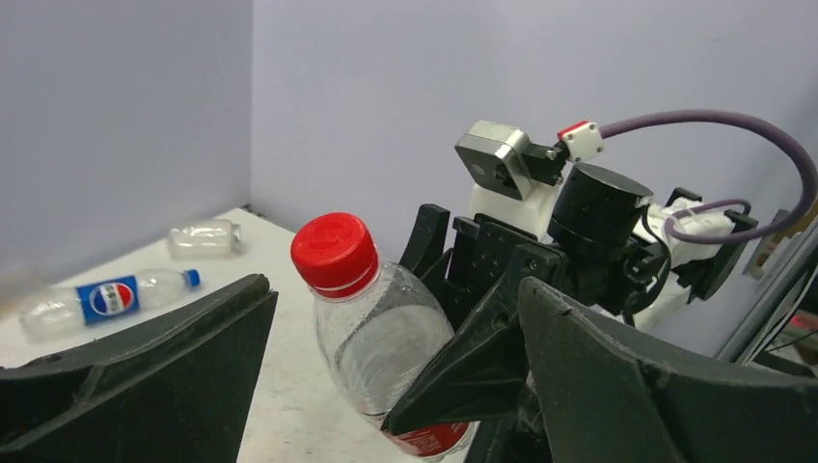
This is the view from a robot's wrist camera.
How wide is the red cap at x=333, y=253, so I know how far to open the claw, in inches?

Close to 1.2 inches.

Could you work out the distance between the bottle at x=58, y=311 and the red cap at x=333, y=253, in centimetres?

Around 64.5 centimetres, point to point.

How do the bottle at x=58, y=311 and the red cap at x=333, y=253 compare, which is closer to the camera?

I'd say the red cap.

